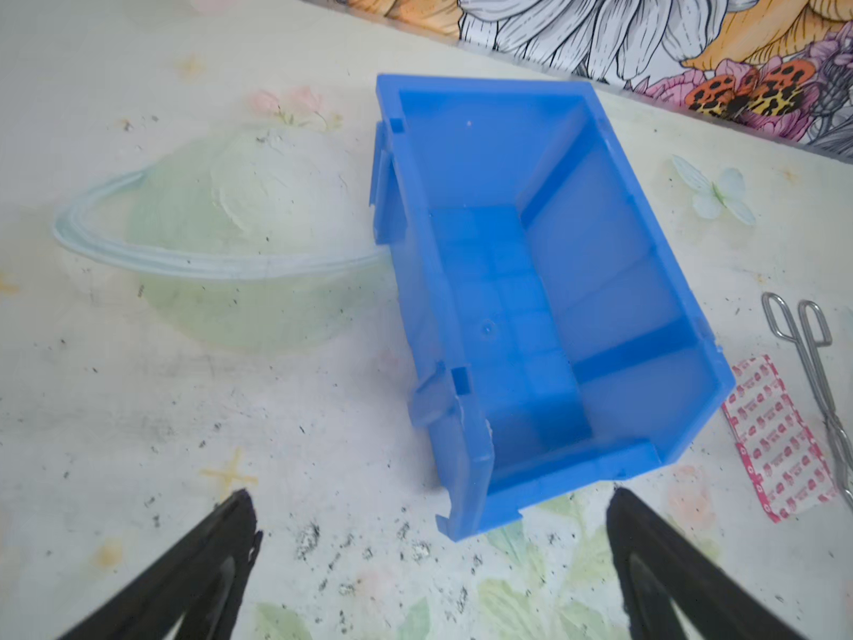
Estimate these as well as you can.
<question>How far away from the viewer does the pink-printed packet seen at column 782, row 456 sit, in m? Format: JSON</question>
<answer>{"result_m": 0.311}</answer>
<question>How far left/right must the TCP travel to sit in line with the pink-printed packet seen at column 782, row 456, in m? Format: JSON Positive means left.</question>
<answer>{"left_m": -0.304}</answer>
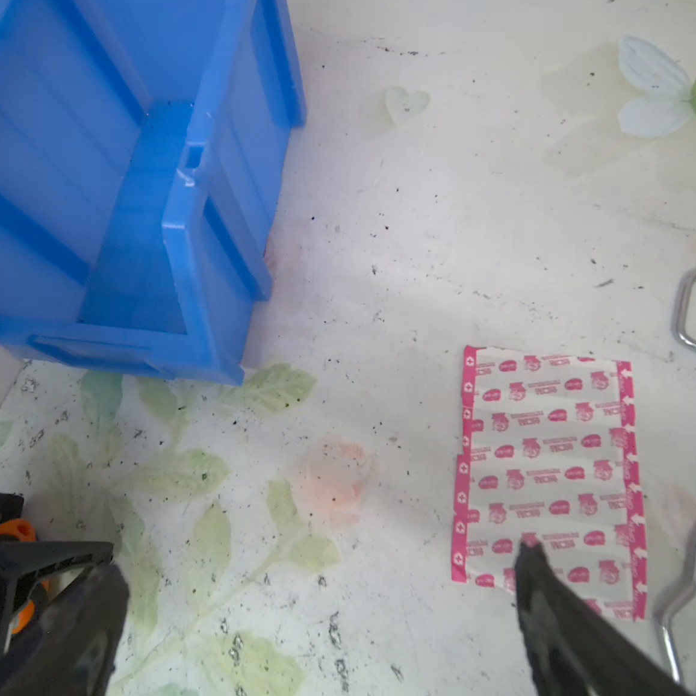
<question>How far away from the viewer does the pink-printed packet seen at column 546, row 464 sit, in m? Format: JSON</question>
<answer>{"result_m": 0.210}</answer>
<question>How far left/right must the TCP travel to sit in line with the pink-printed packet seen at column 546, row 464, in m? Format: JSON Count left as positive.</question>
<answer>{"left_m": -0.119}</answer>
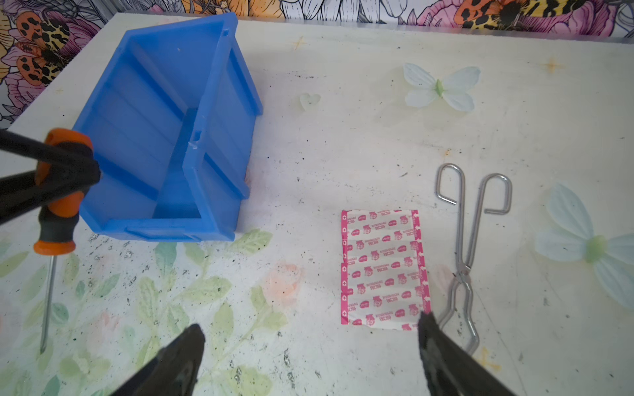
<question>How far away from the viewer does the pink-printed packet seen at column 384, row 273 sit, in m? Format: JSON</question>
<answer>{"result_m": 0.234}</answer>
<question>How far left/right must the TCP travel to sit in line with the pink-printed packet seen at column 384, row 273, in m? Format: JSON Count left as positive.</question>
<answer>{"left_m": -0.079}</answer>
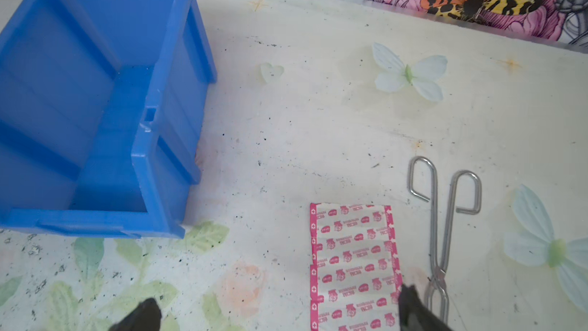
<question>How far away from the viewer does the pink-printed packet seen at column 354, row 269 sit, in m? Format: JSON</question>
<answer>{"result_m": 0.235}</answer>
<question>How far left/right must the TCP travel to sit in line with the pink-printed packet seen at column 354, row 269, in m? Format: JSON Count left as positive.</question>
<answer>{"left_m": -0.075}</answer>
